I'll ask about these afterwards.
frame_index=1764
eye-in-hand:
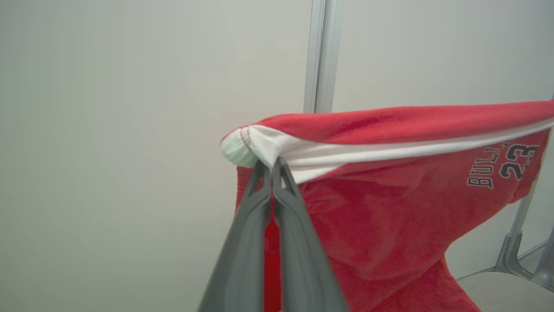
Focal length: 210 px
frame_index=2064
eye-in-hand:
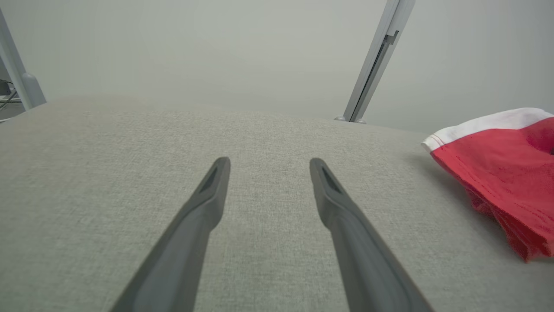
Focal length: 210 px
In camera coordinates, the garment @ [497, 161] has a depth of 8.1 inches.
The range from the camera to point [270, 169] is 8.8 inches.
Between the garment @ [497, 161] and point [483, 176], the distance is 0.9 inches.
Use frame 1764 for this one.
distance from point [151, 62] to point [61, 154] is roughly 8.4 inches
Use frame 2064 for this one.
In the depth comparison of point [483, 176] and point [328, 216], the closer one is point [328, 216].
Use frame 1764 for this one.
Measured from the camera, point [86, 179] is 13.8 inches away.
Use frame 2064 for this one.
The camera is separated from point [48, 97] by 25.9 inches.
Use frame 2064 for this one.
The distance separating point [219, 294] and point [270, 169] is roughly 4.8 inches.
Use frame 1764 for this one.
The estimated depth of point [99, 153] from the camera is 13.8 inches.
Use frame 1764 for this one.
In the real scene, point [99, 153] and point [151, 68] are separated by 6.7 inches, point to point.
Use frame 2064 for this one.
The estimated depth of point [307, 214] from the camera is 7.2 inches.
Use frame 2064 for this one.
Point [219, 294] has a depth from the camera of 5.0 inches.
